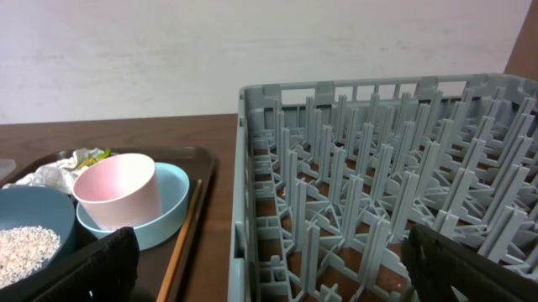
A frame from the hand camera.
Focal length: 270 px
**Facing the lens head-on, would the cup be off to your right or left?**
Right

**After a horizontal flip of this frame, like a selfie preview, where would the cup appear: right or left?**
Right

